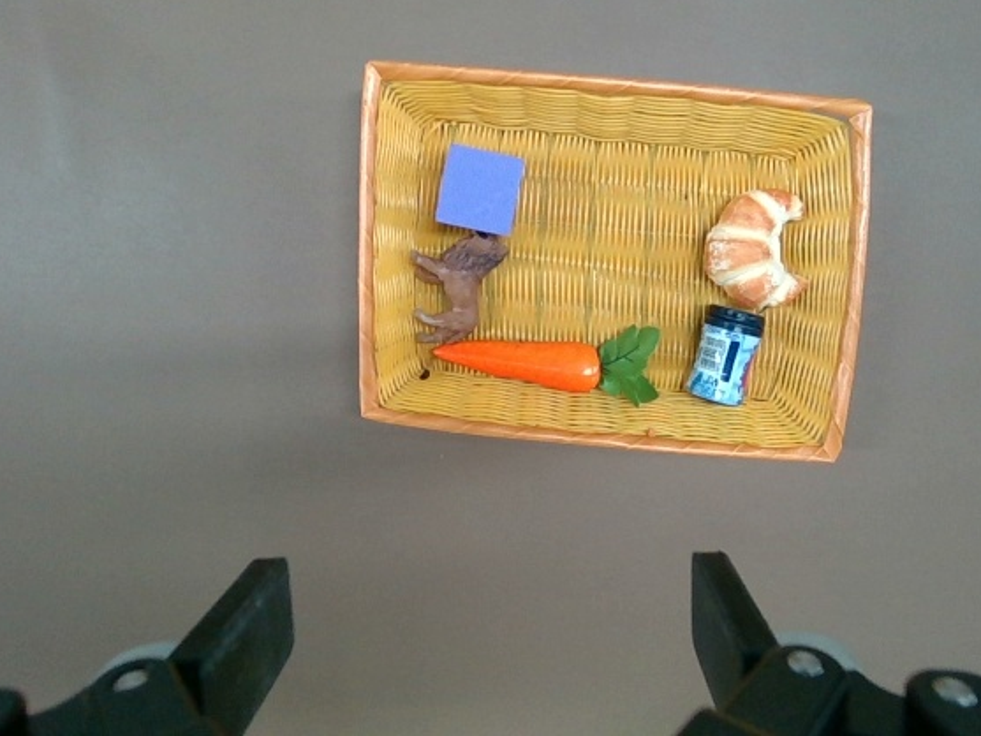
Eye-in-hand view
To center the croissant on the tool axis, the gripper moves 18 centimetres to the right and 7 centimetres up.
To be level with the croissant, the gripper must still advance 39 centimetres.
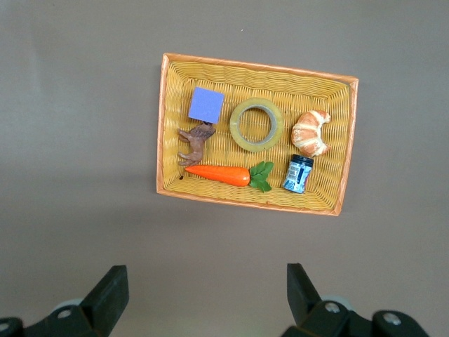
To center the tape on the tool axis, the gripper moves 9 centimetres to the right and 15 centimetres up.
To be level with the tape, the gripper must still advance 41 centimetres.
